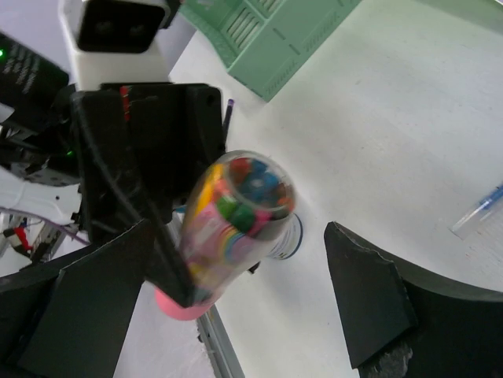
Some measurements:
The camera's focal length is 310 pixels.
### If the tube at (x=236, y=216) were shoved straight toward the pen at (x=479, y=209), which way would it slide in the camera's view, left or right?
right

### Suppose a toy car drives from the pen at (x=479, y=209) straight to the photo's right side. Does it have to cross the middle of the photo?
no

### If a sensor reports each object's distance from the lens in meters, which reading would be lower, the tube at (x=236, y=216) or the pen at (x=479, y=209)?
the tube

